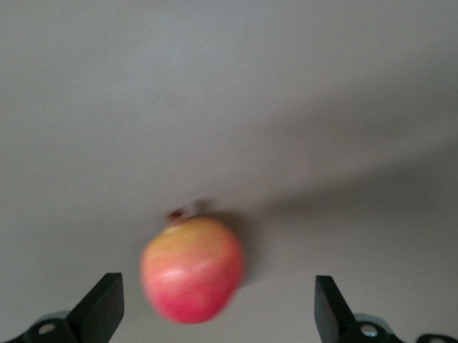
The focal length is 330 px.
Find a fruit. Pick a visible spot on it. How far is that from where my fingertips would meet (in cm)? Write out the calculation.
Where the fingertips would meet: pixel (221, 282), depth ≈ 16.4 cm
Fruit: pixel (192, 267), depth ≈ 22.0 cm
Forward = object depth − fingertip depth = 22.0 − 16.4 = 5.6 cm
Right of the fingertips ≈ -2.3 cm
Down from the fingertips ≈ 1.0 cm
Total distance = √(forward² + right² + down²) = √(5.6² + (-2.3)² + 1.0²) = 6.1 cm
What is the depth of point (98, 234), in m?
0.301
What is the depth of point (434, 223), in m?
0.257
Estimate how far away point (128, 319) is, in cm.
31.8
